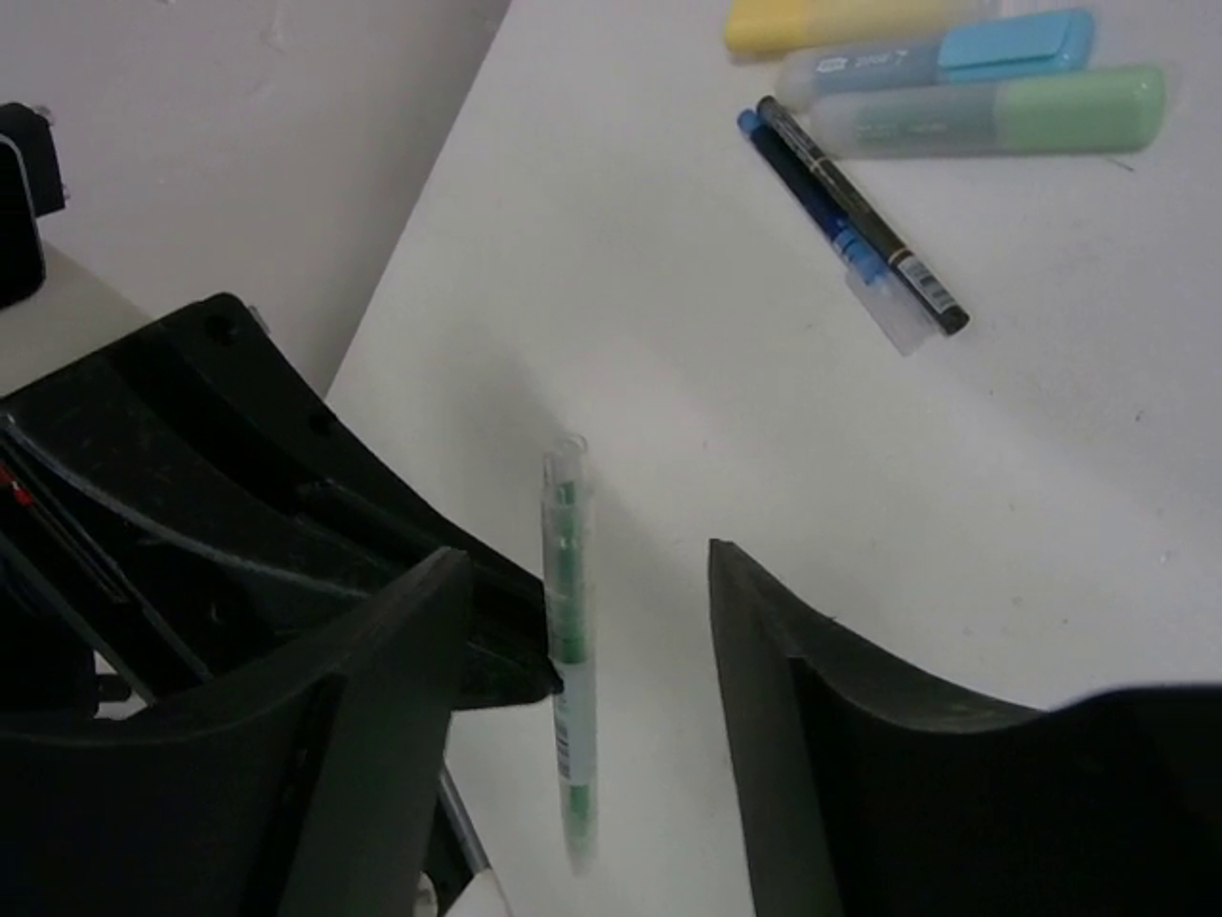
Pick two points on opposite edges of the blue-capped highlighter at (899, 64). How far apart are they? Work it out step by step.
Actual size ~ 11.8 cm
Edges: (778, 83), (1093, 36)
Size in the image = sqrt((1093 - 778)**2 + (83 - 36)**2) = 318 px
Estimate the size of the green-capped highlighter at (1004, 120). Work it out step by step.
Actual size ~ 11.8 cm
Edges: (815, 139), (1165, 105)
Size in the image = sqrt((1165 - 815)**2 + (139 - 105)**2) = 352 px
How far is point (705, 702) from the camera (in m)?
0.322
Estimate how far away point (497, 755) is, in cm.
41.3
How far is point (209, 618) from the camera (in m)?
0.173
